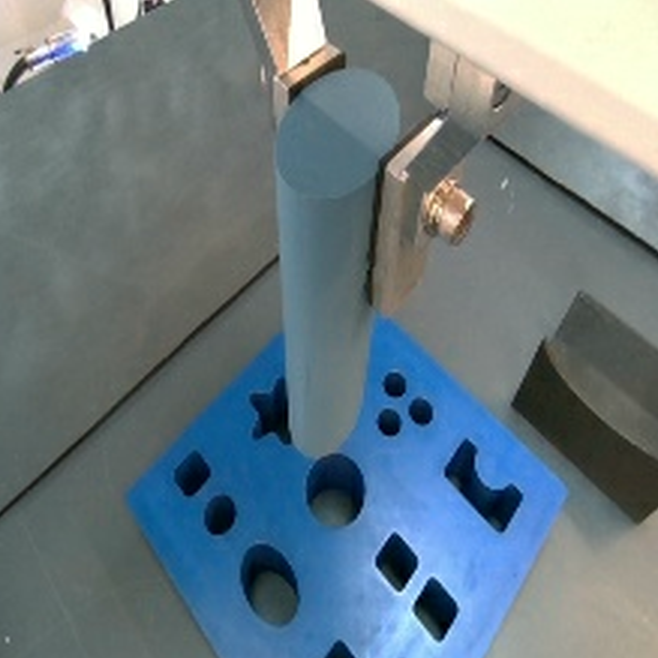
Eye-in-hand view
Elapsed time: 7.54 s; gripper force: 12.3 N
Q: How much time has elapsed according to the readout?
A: The elapsed time is 7.54 s.
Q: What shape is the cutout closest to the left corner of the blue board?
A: A rounded square.
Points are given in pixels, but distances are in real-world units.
Q: What distance is there between the point at 232,626 and the point at 332,298? Roughly is fine.
A: 23cm
Q: The point at 232,626 or the point at 647,220: which one is nearer the camera?
A: the point at 232,626
Q: Report the depth value at the peg at 329,250. Roughly is fine.
A: 12cm
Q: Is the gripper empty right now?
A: No, it isn't.
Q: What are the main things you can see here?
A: Metal gripper jaws, a grey cylinder, a blue board with cutouts, and a dark block with a curved notch.
Q: So how far away from us is the point at 404,223 in this picture? Roughly is fine.
A: 12cm
